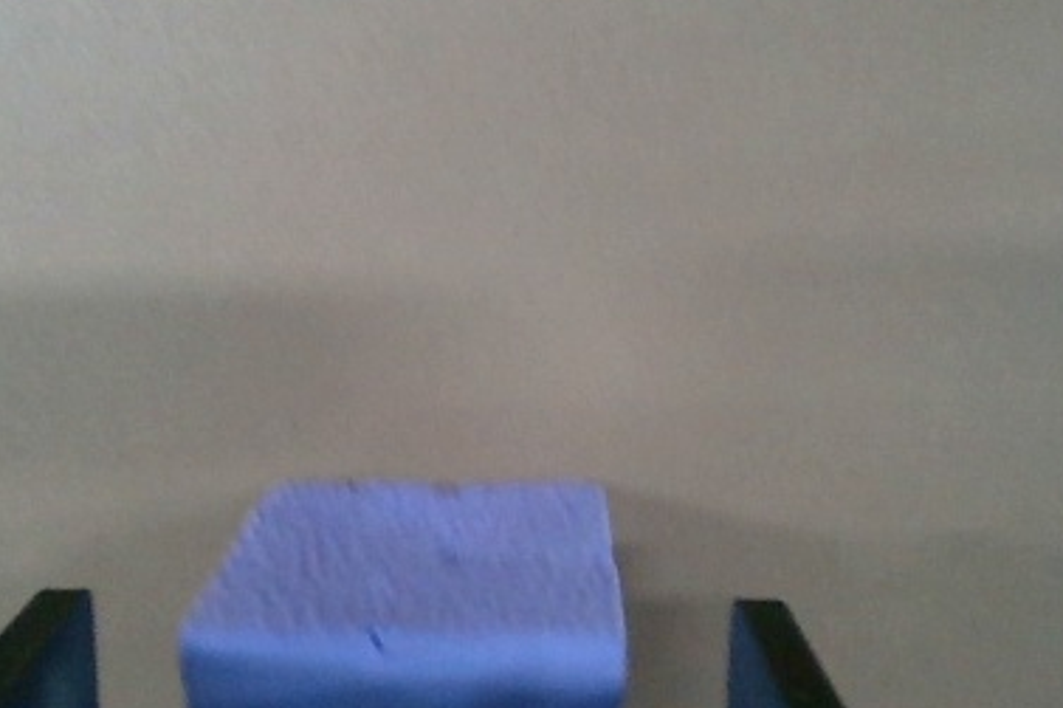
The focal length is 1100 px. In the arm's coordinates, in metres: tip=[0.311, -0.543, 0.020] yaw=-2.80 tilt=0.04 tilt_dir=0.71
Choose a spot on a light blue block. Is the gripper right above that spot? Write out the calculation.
Light blue block: at (401, 650)
Where the gripper would land: (413, 654)
Error right in the image ≈ 0.002 m
Error up in the image ≈ 0.018 m
Image right, in the arm's axes = (cos(yaw), sin(yaw)) = (cos(-2.80), sin(-2.80)) = (-0.942, -0.335)
Image up, in the arm's axes = (-sin(yaw), cos(yaw)) = (0.335, -0.942)
Move = error right · image right + error up · image up = 0.002 · (-0.942, -0.335) + 0.018 · (0.335, -0.942) = (0.004, -0.018) m
Goal = tip + move = (0.311, -0.543) + (0.004, -0.018) = (0.315, -0.561) m
Length of the move = √(0.004² + (-0.018)²) = 0.018 m
Lined up (within 0.02 m)? 0.018 < 0.02, so yes
